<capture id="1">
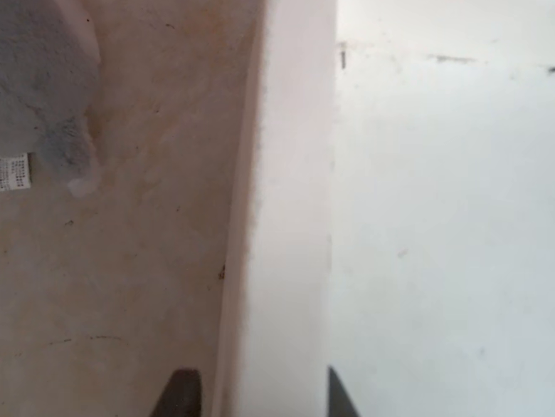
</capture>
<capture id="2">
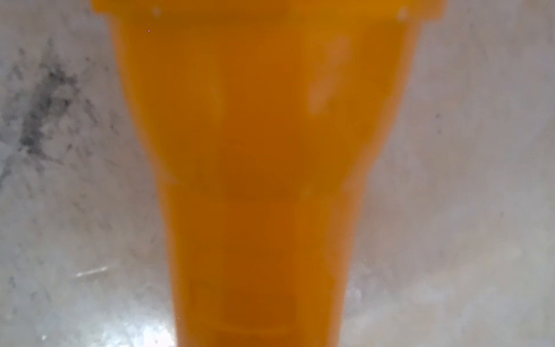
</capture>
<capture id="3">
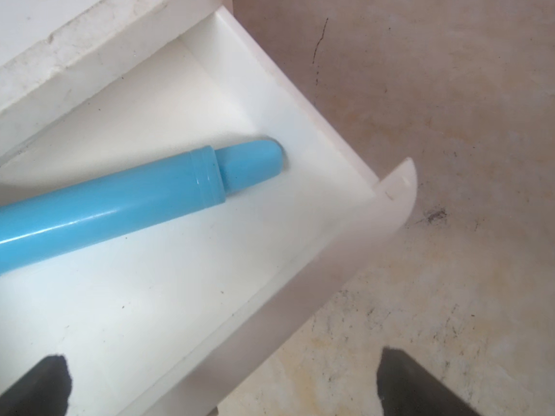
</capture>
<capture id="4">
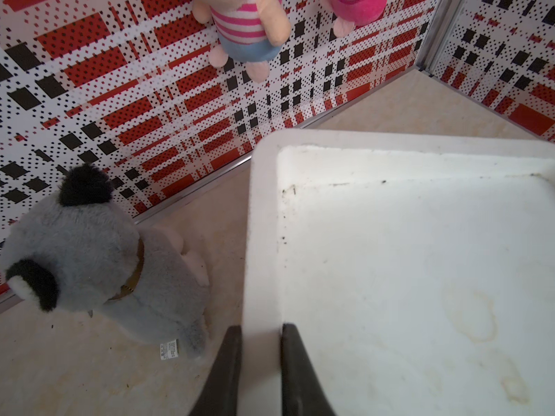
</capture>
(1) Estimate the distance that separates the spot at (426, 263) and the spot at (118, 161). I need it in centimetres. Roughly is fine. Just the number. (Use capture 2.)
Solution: 9
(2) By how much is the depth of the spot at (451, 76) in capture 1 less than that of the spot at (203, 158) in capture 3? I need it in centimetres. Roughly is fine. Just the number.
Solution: 4
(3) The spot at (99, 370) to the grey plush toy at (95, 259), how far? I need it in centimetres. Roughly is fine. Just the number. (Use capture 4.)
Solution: 23
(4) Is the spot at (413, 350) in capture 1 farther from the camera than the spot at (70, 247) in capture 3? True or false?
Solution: false
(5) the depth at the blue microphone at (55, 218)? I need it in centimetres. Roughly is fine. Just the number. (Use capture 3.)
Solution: 15
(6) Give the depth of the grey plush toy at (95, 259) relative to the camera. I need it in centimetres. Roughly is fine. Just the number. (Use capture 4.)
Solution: 21
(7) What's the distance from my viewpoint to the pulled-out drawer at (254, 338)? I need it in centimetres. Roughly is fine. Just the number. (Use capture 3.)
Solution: 13
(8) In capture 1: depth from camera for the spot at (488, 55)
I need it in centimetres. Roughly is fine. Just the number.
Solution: 13
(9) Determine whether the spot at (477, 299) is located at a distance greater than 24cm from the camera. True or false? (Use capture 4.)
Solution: false
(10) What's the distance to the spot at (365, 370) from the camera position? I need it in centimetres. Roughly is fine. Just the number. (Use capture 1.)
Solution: 11
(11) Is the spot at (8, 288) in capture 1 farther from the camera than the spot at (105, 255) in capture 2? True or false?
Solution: true
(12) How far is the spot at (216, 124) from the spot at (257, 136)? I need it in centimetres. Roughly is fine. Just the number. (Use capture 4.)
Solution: 11
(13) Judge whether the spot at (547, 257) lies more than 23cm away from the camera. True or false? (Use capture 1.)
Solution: false
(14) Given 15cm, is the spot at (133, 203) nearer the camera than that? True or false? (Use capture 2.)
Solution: true
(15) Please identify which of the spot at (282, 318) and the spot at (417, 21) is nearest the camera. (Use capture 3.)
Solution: spot at (282, 318)
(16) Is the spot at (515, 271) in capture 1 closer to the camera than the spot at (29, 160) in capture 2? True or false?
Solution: false
